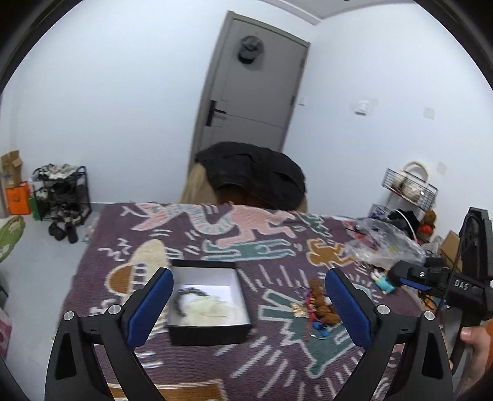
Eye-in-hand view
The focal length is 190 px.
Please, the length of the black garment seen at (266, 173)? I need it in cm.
Approximately 48 centimeters.
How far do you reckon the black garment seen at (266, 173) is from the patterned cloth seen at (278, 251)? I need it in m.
Somewhere around 0.41 meters.
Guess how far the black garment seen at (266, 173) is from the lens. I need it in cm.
I'd estimate 77 centimeters.
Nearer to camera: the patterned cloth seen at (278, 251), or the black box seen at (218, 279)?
The black box is nearer.
